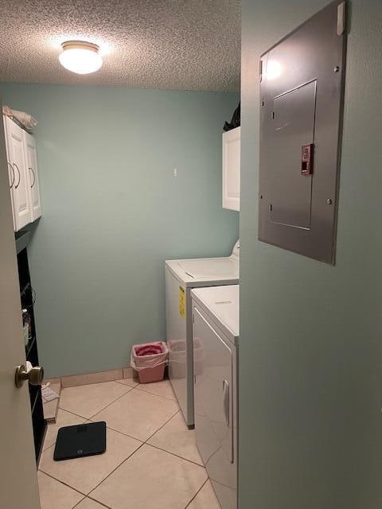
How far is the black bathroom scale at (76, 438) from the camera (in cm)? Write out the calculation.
Opposite edges: (54, 445), (106, 437)
Actual span ≈ 33.4 cm
Apparent span = √((106 - 54)² + (445 - 437)²) = 53 px
Focal length ≈ 370 px
Depth = focal length × actual span / apparent span = 370 × 33.4 / 53 = 233.2 cm
